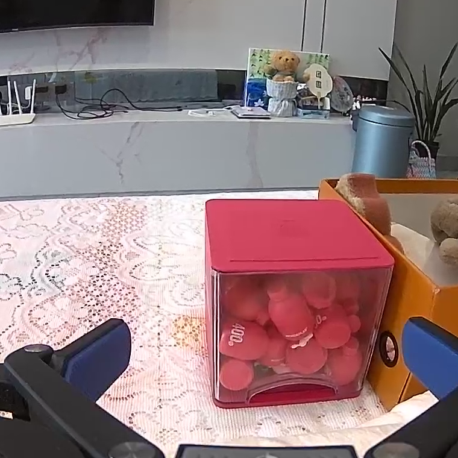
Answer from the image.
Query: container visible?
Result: yes
